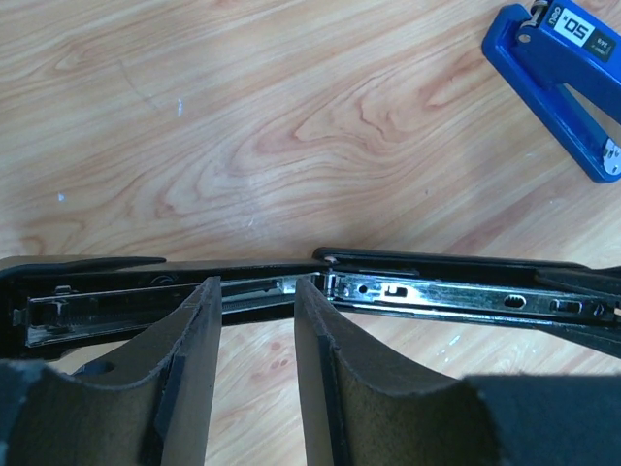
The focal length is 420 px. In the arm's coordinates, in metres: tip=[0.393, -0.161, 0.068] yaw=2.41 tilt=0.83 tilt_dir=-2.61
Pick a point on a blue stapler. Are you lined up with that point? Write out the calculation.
Blue stapler: at (579, 73)
Going straight down, the gripper lands at: (237, 272)
Gap right in the image ≈ 0.190 m
Gap up in the image ≈ 0.100 m
Image right, in the arm's axes = (cos(yaw), sin(yaw)) = (cos(2.41), sin(2.41)) = (-0.744, 0.668)
Image up, in the arm's axes = (-sin(yaw), cos(yaw)) = (-0.668, -0.744)
Move = gap right * image right + gap up * image up = 0.190 * (-0.744, 0.668) + 0.100 * (-0.668, -0.744) = (-0.208, 0.053) m
Target = tip + move = (0.393, -0.161) + (-0.208, 0.053) = (0.185, -0.108) m
Length of the move = sqrt((-0.208)^2 + 0.053^2) = 0.215 m
Lined up (within 0.02 m)? 0.215 >= 0.02, so no
